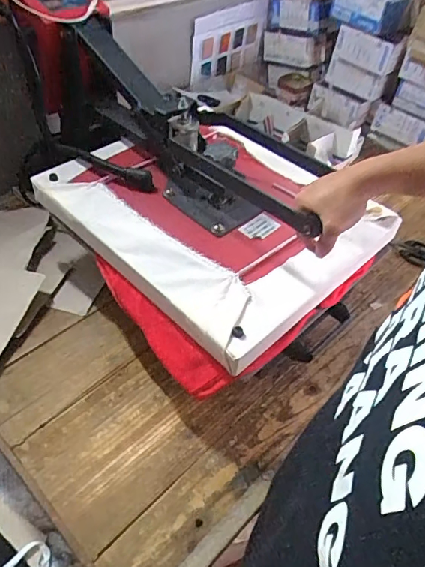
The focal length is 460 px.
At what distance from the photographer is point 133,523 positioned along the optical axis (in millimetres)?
599

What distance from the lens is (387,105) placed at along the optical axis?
4.089ft

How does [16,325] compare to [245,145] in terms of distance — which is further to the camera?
[245,145]

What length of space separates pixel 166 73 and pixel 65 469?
0.962 m

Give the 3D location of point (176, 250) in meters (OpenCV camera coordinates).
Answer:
(-0.053, -0.049, 0.675)

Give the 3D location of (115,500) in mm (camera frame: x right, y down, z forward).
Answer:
(-129, 289, 615)

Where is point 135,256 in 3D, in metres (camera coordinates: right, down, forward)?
(-0.111, -0.038, 0.667)

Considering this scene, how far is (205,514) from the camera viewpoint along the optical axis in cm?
61.0

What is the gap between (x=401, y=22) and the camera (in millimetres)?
1116

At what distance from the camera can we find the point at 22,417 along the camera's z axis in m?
0.670

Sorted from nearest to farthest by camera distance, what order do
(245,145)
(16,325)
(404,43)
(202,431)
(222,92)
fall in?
(202,431)
(16,325)
(245,145)
(404,43)
(222,92)

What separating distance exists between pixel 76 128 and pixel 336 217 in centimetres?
64.9

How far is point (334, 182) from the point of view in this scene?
0.566 meters

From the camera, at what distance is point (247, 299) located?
24.36 inches

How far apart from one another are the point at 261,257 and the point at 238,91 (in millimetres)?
837

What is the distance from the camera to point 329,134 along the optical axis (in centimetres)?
111.5

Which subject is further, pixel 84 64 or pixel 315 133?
pixel 315 133

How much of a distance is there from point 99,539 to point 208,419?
8.46 inches

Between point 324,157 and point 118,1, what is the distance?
0.576 m

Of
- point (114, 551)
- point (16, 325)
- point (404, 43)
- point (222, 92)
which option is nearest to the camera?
point (114, 551)

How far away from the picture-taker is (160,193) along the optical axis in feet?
2.490

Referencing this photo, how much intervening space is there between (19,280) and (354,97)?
982mm

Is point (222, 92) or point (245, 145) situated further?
point (222, 92)
